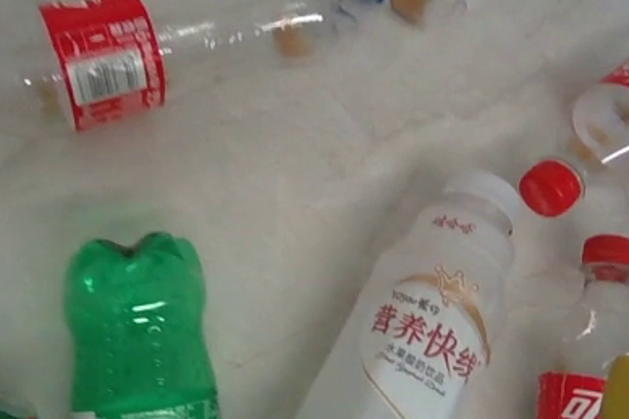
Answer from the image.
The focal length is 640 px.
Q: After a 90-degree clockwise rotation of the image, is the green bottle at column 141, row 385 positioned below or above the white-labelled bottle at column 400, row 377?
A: above
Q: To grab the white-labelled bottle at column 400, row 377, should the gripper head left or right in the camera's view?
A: right
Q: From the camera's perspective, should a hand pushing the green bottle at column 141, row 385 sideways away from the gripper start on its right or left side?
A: right
